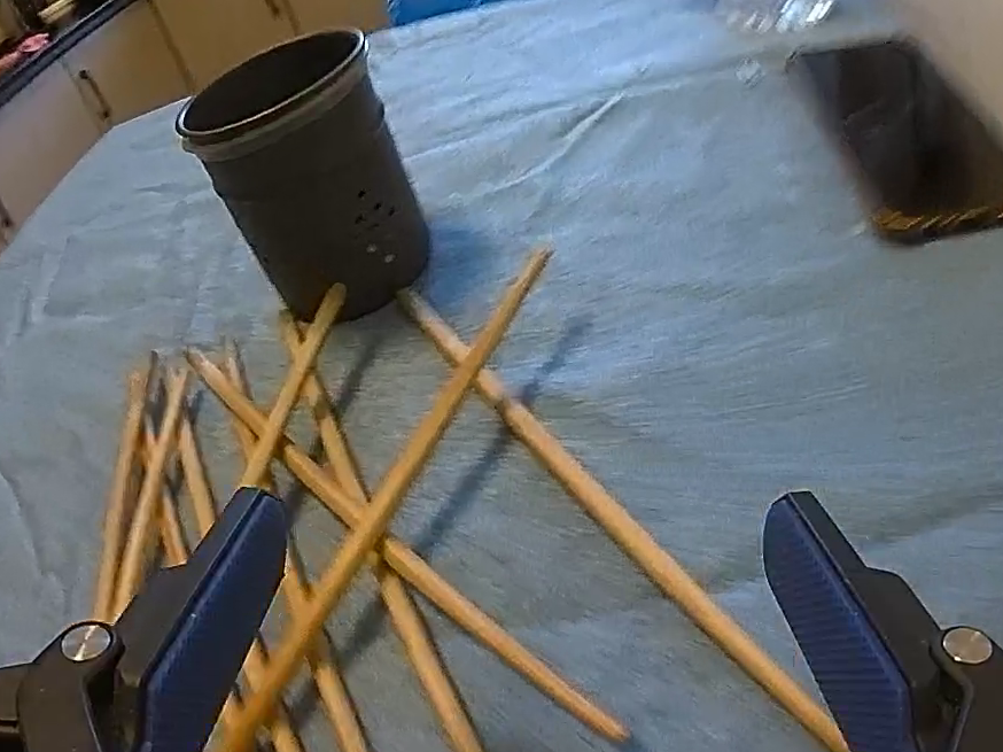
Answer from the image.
Give your best guess for how wide the dark holder seen at x=290, y=140 is. Round it. Spell it out.
Seven centimetres
distance camera the dark holder seen at x=290, y=140
Round it. Spell it out.
Twenty-four centimetres
